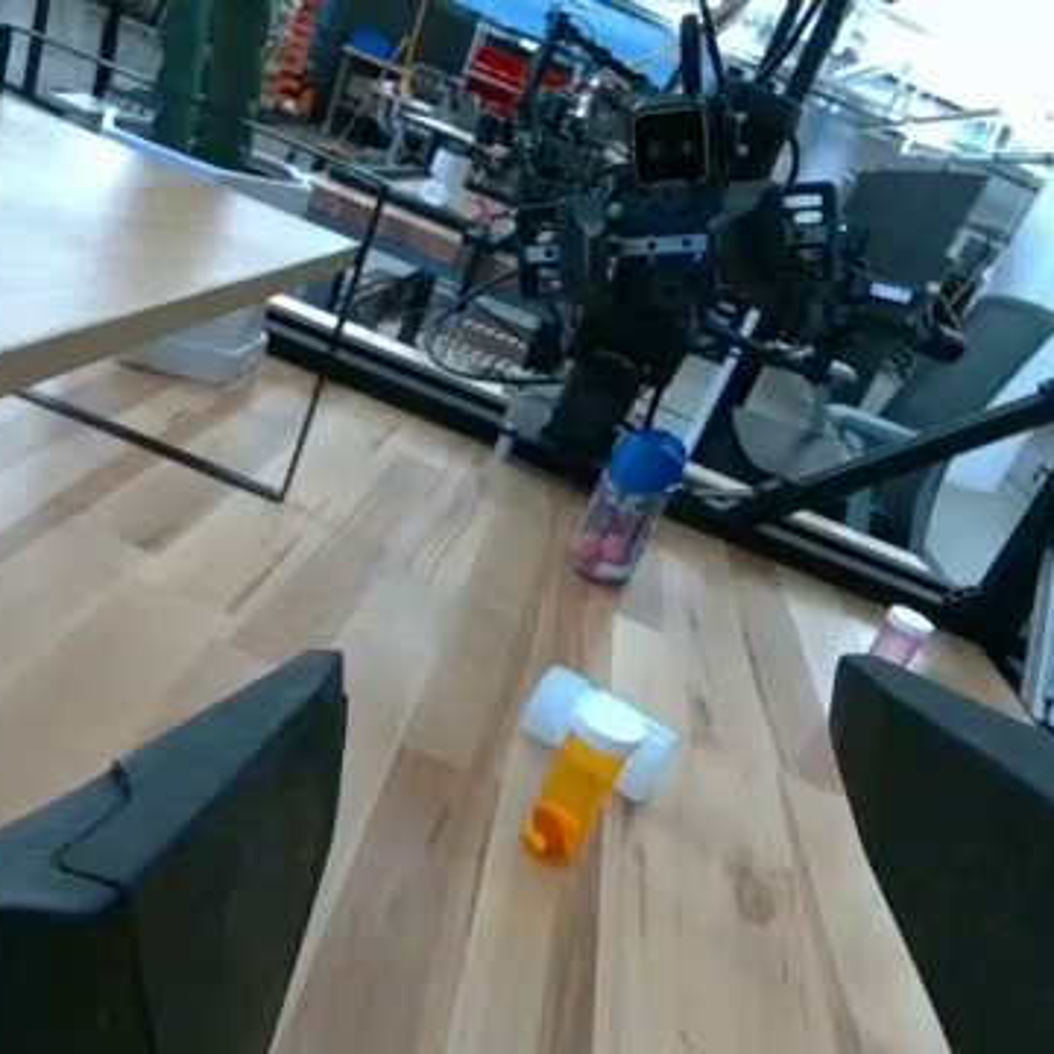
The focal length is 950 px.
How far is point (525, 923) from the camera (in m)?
0.32
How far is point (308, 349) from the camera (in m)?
0.74
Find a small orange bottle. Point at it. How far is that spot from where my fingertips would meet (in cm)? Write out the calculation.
Where the fingertips would meet: pixel (613, 702), depth: about 11.0 cm
Small orange bottle: pixel (607, 733), depth: about 32.8 cm
Ahead = object depth - fingertip depth = 32.8 - 11.0 = 21.8 cm
Right of the fingertips: about 1.8 cm
Down from the fingertips: about 4.9 cm
Total distance = sqrt(ahead^2 + right^2 + down^2) = sqrt(21.8^2 + 1.8^2 + 4.9^2) = 22.4 cm
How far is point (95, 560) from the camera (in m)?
0.41
